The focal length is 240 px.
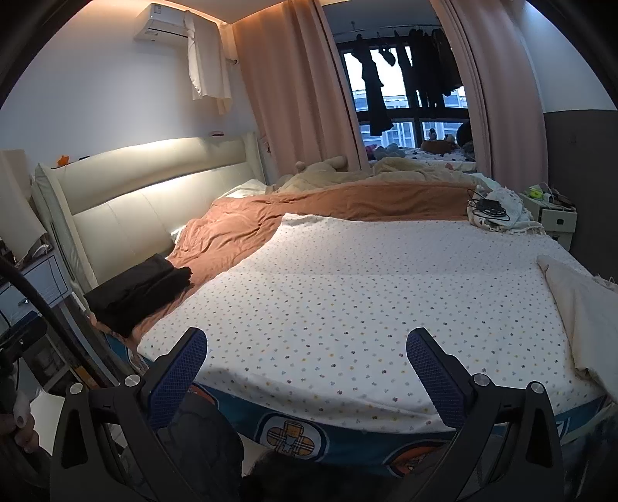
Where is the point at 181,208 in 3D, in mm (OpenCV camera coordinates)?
(-746, -304, 1334)

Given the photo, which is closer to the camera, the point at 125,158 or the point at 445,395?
the point at 445,395

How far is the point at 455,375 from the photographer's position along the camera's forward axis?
66mm

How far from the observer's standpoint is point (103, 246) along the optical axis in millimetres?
869

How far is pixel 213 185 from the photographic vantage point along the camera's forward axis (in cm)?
159.3

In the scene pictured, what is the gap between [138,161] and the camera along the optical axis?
1090 millimetres

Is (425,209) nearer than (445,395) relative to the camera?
No

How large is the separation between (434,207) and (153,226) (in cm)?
135.1

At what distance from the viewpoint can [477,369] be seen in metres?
0.202

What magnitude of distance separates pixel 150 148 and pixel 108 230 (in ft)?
1.952

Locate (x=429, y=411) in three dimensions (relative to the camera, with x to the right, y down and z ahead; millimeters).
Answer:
(127, 154, 187)

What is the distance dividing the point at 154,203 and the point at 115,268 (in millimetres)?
434

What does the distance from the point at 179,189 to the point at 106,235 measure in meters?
0.577

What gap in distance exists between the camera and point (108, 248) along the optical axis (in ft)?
2.932

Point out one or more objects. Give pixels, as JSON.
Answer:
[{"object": "white dotted sheet", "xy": [367, 301]}, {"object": "nightstand", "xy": [556, 216]}, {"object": "rust-brown blanket", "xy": [251, 220]}, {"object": "cream cloth", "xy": [579, 309]}]

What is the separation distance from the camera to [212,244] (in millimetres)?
943

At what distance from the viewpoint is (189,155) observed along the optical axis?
144.6cm
